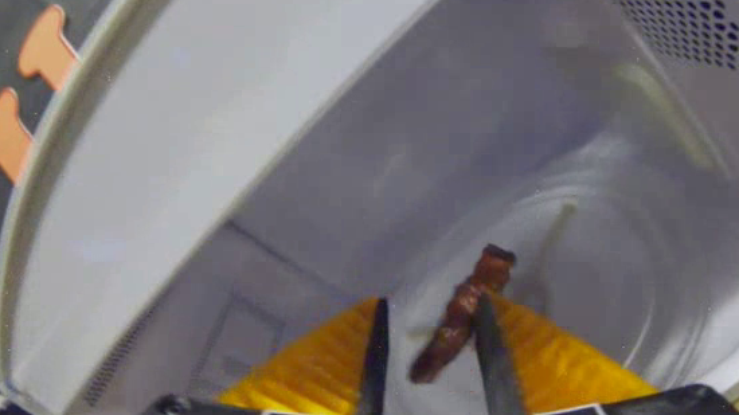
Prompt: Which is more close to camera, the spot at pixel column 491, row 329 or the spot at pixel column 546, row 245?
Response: the spot at pixel column 491, row 329

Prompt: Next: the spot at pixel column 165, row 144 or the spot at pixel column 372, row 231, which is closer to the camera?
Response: the spot at pixel column 165, row 144

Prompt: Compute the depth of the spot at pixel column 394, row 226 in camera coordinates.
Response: 32.0 cm

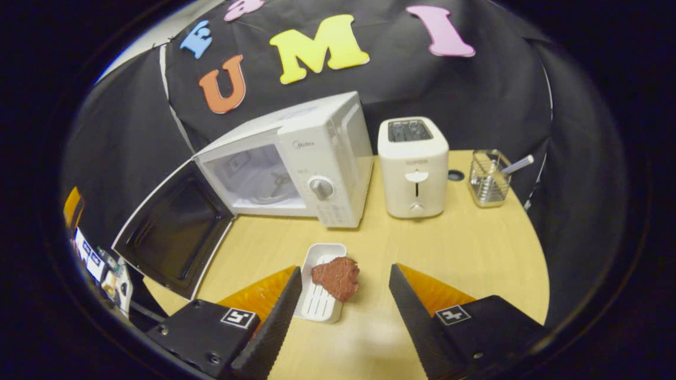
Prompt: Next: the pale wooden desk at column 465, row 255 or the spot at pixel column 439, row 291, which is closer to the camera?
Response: the spot at pixel column 439, row 291

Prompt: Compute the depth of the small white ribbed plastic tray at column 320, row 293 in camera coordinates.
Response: 27.1 cm

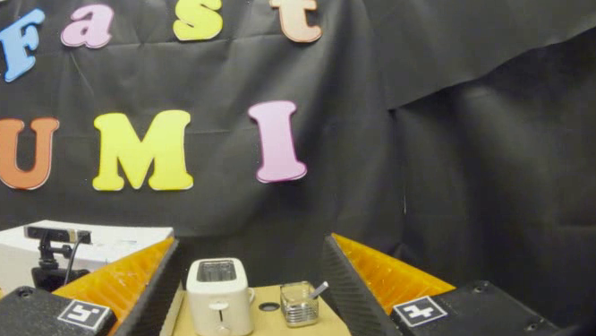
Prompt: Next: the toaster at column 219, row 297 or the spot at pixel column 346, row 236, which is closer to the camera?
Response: the toaster at column 219, row 297

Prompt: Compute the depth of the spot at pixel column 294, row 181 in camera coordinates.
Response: 99.2 cm

